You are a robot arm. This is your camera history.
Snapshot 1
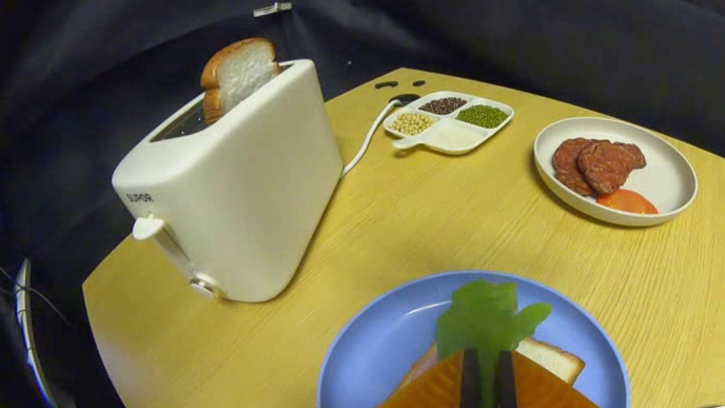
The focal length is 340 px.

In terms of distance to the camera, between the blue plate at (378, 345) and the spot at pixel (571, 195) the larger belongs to the spot at pixel (571, 195).
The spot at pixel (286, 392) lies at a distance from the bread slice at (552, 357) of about 0.20 m.
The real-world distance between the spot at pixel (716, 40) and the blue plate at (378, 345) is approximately 0.63 m.
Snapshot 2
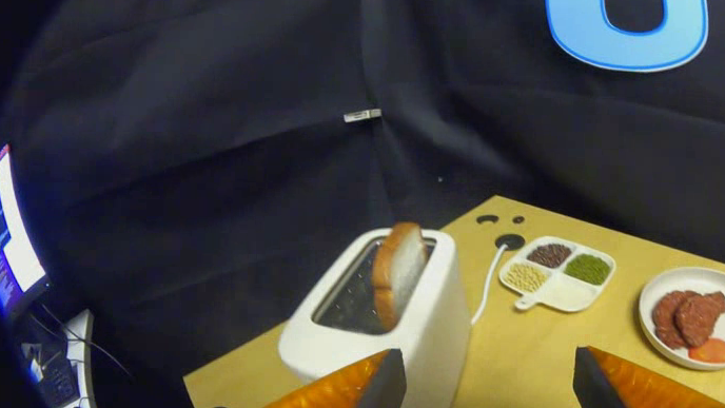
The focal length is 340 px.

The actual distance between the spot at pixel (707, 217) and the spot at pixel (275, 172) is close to 0.94 m.
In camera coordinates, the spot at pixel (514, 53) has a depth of 0.59 m.
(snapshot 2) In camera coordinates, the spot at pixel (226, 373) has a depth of 0.45 m.
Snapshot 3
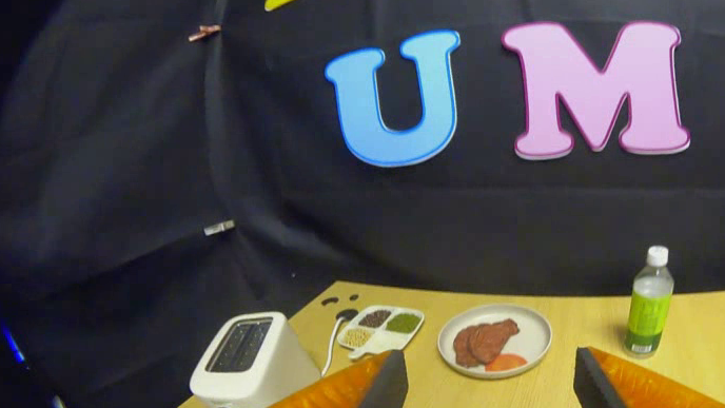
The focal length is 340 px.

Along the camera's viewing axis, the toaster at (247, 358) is 0.43 m out.
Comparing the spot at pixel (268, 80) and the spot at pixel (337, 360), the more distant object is the spot at pixel (268, 80).
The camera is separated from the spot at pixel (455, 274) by 0.80 m.
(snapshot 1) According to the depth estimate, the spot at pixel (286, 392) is 0.23 m from the camera.
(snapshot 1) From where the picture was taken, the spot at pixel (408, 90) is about 0.62 m away.
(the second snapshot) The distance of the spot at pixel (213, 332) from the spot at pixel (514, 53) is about 1.07 m.
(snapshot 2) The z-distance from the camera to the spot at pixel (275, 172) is 0.85 m.
